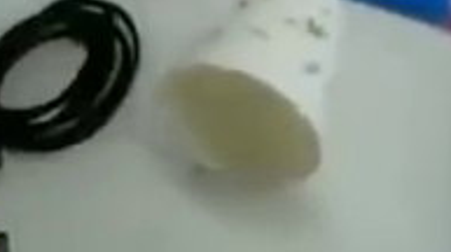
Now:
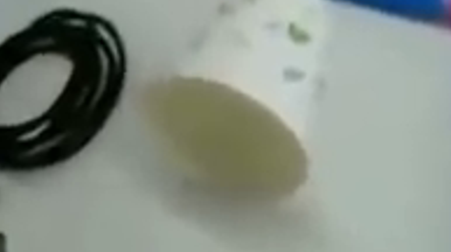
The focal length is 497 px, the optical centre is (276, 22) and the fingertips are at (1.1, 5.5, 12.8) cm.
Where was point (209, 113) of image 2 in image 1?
[226, 102]
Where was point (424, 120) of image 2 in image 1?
[429, 117]
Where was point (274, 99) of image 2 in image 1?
[293, 91]
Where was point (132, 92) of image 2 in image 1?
[147, 78]
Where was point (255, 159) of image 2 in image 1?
[270, 148]
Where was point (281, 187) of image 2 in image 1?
[293, 176]
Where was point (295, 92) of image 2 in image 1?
[313, 85]
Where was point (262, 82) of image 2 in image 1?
[282, 75]
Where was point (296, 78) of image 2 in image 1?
[314, 72]
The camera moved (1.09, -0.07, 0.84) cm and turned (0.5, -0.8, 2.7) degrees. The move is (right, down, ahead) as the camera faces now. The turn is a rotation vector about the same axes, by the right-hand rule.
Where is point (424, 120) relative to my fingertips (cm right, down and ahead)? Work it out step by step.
In image 1: (429, 117)
Lens distortion: too large to triangulate
Estimated depth ≈ 21.6 cm
Right of the camera ≈ 6.7 cm
Down from the camera ≈ 4.4 cm
From the fingertips = (right, down, depth) - fingertips = (6.7, 4.4, 21.6) - (1.1, 5.5, 12.8) = (5.6, -1.1, 8.8) cm
Would the fingertips close on that exact spot? no
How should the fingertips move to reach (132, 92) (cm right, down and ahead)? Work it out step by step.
In image 1: (147, 78)
Lens distortion: too large to triangulate
Estimated depth ≈ 25.4 cm
Right of the camera ≈ -7.7 cm
Down from the camera ≈ 3.7 cm
From the fingertips = (right, down, depth) - fingertips = (-7.7, 3.7, 25.4) - (1.1, 5.5, 12.8) = (-8.8, -1.8, 12.6) cm
Would the fingertips close on that exact spot? no
